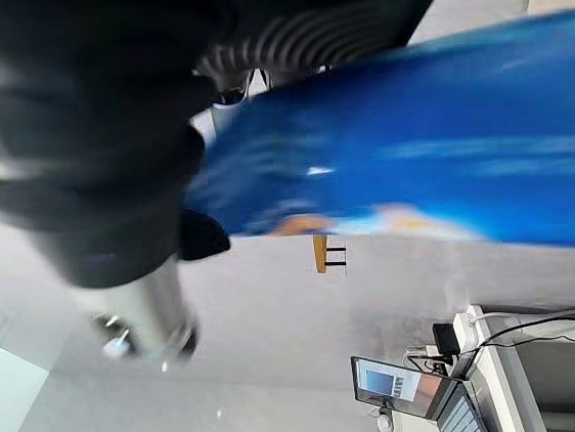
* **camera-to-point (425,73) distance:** 7.2 cm
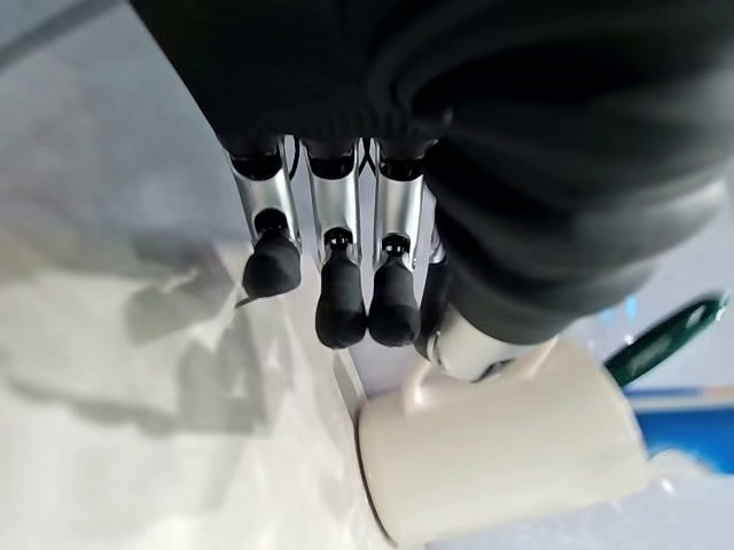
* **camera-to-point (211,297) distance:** 14.0 cm
